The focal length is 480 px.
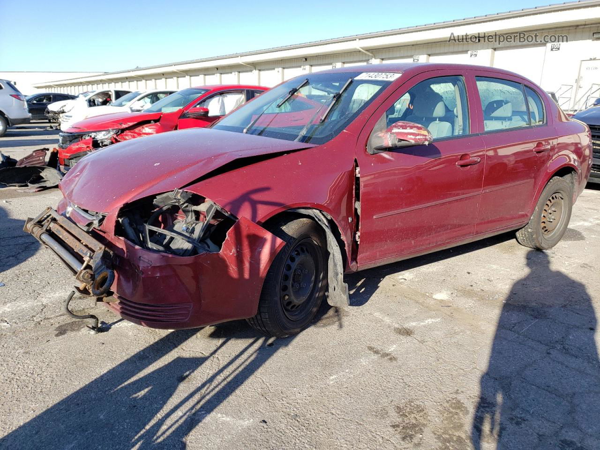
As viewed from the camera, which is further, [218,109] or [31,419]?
[218,109]

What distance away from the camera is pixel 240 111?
446cm

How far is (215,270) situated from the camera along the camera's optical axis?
2740mm

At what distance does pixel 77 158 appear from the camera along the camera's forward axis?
7.39 metres

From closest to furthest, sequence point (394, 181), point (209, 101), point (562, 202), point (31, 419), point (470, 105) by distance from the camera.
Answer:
point (31, 419) → point (394, 181) → point (470, 105) → point (562, 202) → point (209, 101)

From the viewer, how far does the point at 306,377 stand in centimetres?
285

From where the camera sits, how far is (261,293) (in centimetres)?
300

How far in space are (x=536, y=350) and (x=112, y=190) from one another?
2.95 meters

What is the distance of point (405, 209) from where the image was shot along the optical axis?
3727mm

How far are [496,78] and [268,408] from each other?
12.3 feet

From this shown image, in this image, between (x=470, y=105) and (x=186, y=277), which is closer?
(x=186, y=277)

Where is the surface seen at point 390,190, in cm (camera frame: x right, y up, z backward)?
(67, 25, -357)

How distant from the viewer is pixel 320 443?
2.32 metres

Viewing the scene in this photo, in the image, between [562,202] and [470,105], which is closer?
[470,105]

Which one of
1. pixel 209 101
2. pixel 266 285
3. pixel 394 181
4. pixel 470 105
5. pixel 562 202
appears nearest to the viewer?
pixel 266 285

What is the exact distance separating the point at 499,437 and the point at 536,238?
3.40m

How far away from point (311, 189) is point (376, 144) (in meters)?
0.70

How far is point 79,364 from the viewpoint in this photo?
114 inches

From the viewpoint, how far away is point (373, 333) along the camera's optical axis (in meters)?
3.42

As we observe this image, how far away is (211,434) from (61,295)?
84.9 inches

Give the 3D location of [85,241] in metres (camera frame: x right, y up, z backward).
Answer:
(-1.23, -0.09, -2.75)

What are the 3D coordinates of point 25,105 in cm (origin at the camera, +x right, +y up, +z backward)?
(-1008, 439, -1770)

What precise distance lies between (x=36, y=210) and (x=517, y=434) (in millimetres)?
6266
